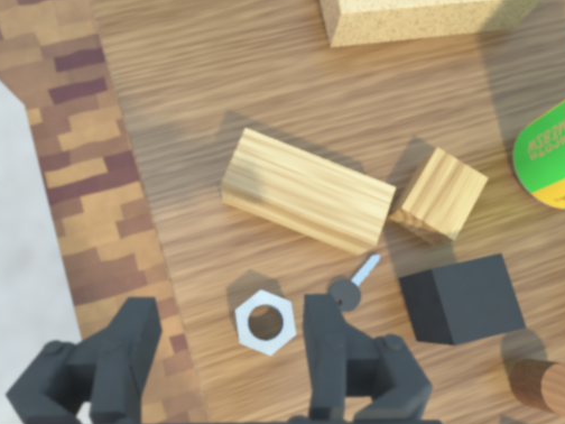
Input: Am I, at my fingertips, closer than 22 cm to the nut @ 286,322? Answer yes or no.
Output: Yes
Input: am i left of the cylinder @ 545,386
Answer yes or no.
Output: Yes
Input: is the cube @ 462,302 on the gripper's right side
Answer yes or no.
Output: Yes
Input: Is the key @ 351,287 less than 20 cm from the gripper's fingertips? Answer yes or no.
Output: Yes
Input: How far are the tips of the gripper jaws from the block @ 306,193?
Output: 10.6 cm
Input: My fingers vs the block @ 438,197: how far apart, left to right?
Output: Right by 11.9 cm
